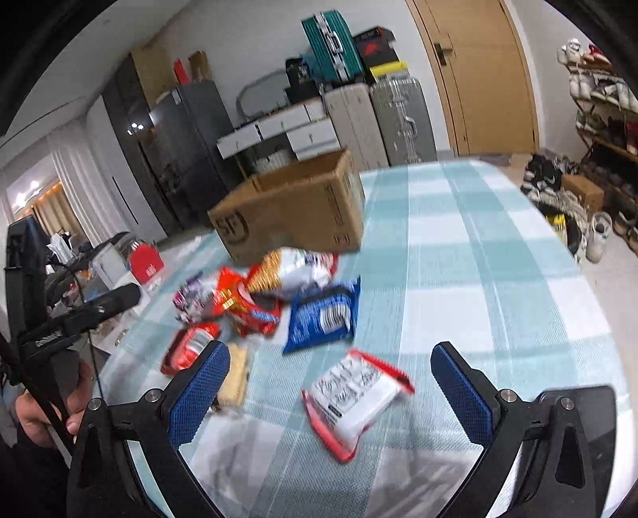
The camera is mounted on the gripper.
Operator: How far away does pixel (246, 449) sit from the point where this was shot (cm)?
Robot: Approx. 14.5 cm.
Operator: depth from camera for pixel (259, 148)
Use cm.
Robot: Approx. 183.7 cm.
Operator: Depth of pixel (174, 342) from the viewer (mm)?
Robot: Approx. 227 mm.
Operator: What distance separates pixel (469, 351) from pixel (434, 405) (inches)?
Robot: Approx. 2.0 in.
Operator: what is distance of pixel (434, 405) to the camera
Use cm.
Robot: Approx. 13.7 cm.
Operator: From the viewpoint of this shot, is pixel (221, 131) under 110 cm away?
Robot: No.
